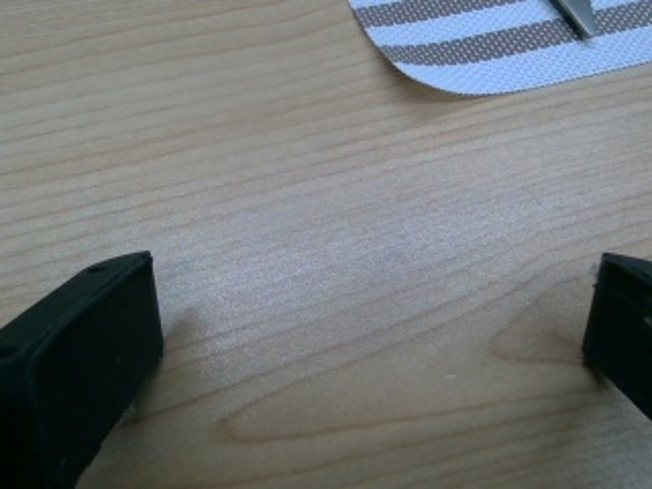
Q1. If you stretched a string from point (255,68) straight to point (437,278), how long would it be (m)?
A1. 0.084 m.

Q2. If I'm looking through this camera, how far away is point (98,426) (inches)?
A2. 2.7 in.

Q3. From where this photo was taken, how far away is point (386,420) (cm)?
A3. 9.1 cm.

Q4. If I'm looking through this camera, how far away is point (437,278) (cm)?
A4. 10.5 cm.

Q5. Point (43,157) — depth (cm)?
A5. 12.1 cm.

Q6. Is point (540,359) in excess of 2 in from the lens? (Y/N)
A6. Y.

